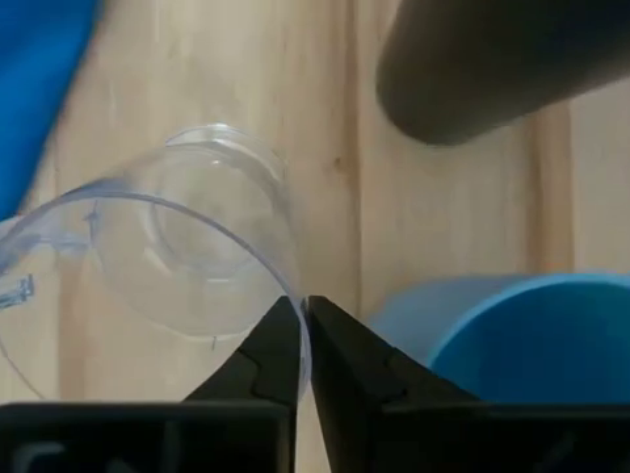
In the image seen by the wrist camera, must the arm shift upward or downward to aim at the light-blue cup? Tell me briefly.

Shift down, then it points at the light-blue cup.

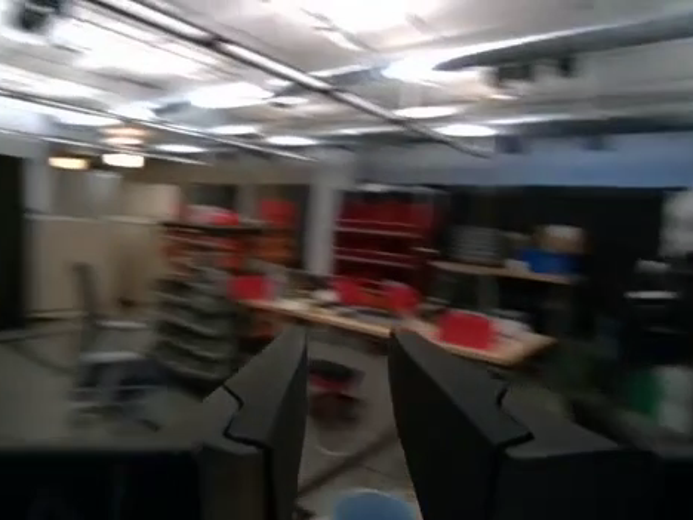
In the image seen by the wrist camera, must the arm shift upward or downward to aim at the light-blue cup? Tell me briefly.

Shift down, then it points at the light-blue cup.

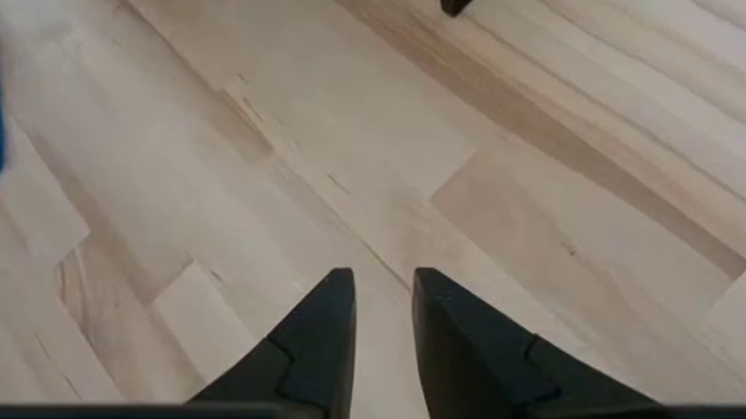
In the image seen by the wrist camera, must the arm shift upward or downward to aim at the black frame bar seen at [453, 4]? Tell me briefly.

Shift up, then it points at the black frame bar seen at [453, 4].

